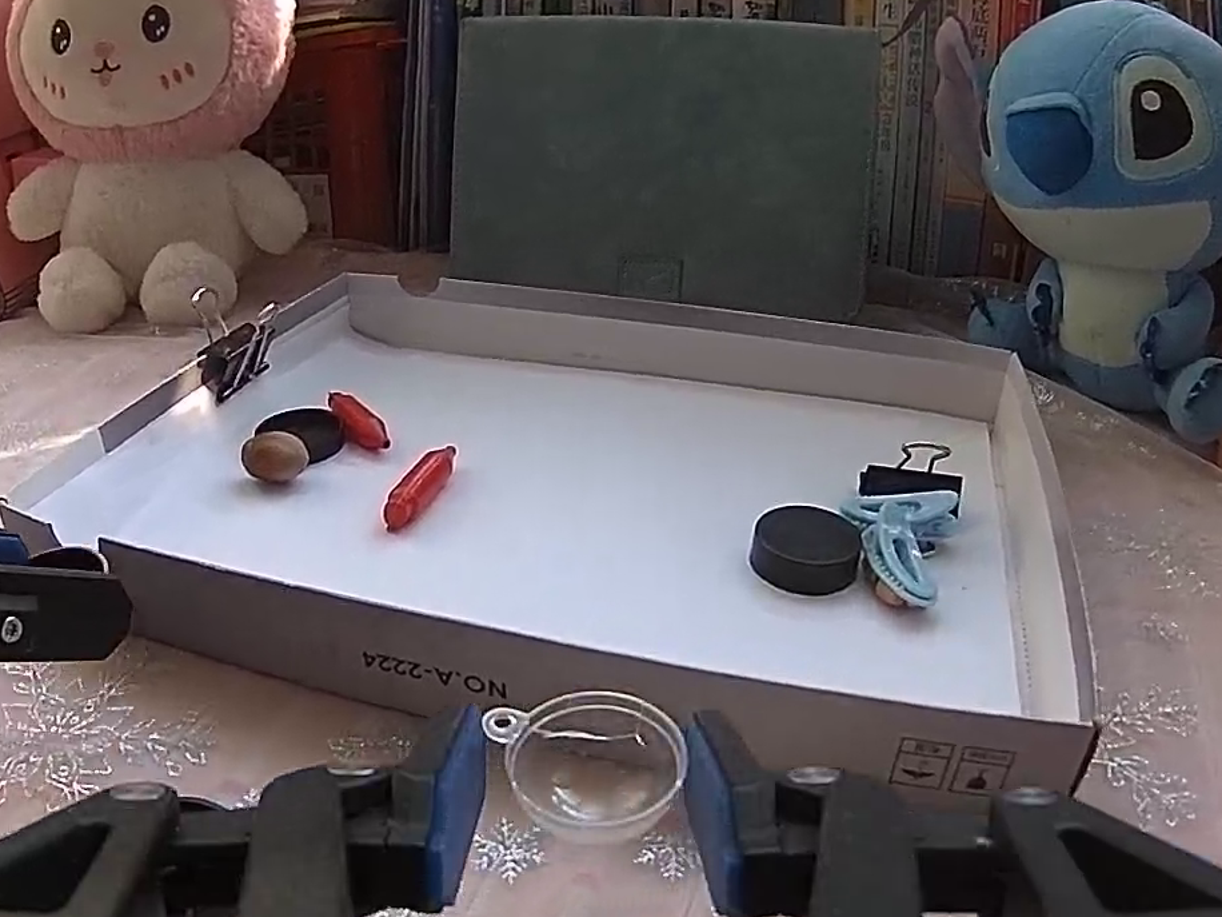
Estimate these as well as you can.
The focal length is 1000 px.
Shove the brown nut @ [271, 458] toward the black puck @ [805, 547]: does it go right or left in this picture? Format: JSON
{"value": "right"}
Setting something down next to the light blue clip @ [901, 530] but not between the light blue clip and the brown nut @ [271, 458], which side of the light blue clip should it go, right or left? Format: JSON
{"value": "right"}
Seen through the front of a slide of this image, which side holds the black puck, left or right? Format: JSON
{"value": "right"}
